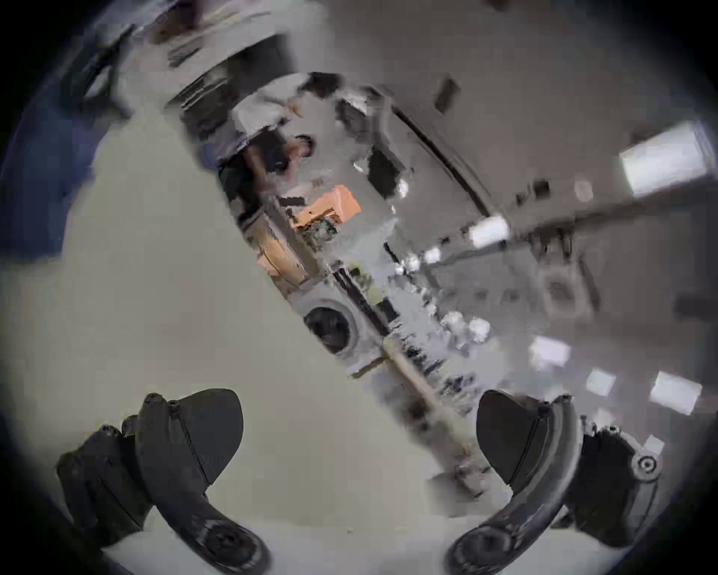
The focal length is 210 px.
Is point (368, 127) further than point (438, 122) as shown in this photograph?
Yes

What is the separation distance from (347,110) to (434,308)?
6935 millimetres

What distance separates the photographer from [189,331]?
1.027 ft

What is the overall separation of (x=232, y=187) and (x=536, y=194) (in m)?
4.373

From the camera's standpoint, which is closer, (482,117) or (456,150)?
(482,117)

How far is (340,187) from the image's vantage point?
640.9 centimetres

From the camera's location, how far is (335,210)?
6.476m

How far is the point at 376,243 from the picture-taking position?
7.439m

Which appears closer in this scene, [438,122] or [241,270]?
[241,270]

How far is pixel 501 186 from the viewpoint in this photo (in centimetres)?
328.7

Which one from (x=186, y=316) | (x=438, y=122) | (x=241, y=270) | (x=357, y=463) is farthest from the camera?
(x=438, y=122)

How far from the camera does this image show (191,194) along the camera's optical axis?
0.588 metres

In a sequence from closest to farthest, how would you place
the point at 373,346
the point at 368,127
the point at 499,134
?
the point at 373,346 → the point at 499,134 → the point at 368,127

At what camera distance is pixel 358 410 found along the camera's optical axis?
728mm

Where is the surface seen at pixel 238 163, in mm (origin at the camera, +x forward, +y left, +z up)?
(1419, 1018, 1052)

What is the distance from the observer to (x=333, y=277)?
57.22 inches

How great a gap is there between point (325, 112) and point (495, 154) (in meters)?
4.546

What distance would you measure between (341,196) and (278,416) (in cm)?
689.7

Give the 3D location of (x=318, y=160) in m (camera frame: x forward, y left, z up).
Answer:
(5.625, 1.211, 3.836)

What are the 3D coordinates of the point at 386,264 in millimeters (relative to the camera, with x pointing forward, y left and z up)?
(7503, -995, 838)

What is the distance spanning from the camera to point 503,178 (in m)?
3.117

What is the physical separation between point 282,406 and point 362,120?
621.7cm

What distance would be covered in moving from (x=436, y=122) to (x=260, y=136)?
416.5 cm
